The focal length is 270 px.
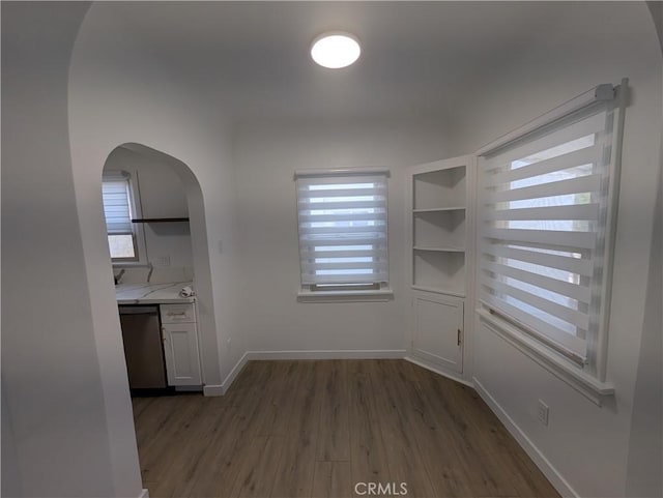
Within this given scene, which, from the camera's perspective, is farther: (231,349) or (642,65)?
(231,349)

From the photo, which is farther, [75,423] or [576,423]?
[576,423]

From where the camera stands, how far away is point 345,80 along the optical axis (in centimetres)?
196

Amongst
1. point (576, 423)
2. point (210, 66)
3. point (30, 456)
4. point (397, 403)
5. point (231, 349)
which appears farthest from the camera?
point (231, 349)

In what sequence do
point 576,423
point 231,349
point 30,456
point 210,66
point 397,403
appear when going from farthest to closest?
point 231,349, point 397,403, point 210,66, point 576,423, point 30,456

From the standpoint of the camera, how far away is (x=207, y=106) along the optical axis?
86.6 inches

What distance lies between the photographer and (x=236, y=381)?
257cm

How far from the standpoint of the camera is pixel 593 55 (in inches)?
47.7

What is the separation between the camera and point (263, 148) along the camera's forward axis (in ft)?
8.93

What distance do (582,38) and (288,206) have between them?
229 centimetres

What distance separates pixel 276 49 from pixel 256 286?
2102 mm

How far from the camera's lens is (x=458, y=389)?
7.66ft

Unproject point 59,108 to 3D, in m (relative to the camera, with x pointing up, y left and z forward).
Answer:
(0.54, 1.05, 1.04)

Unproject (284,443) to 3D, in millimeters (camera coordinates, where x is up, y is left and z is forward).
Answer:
(-1310, 317, 1810)

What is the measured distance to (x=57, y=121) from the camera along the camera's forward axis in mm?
1036

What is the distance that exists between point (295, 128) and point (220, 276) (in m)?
1.60

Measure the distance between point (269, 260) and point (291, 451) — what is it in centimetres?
168

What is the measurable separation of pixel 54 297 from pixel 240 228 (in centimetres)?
182

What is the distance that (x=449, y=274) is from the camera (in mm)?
2699

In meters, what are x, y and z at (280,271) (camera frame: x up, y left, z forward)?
(-0.24, 0.55, 2.87)

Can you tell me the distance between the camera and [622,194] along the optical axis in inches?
43.7

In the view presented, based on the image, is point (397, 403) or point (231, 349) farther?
point (231, 349)

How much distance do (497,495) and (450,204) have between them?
2.15 metres
